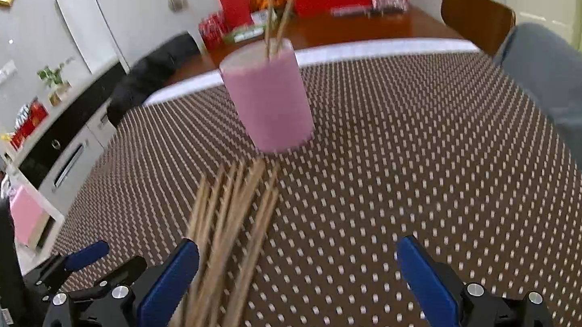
What's the distance from my viewpoint to the pink cup at (266, 92)?
1: 23.7 centimetres
2: 12.2 centimetres
Answer: 1: 23.7 centimetres
Could you tell me the width of the pink cup at (266, 92)?
1: 4.5 centimetres
2: 7.7 centimetres
Answer: 2: 7.7 centimetres
Judging from the image, how far is the pink cup at (266, 92) from the brown dotted cloth at (434, 148)?
1: 18.2 centimetres
2: 4.9 centimetres
3: 9.4 centimetres
4: 2.5 centimetres
Answer: 1: 18.2 centimetres
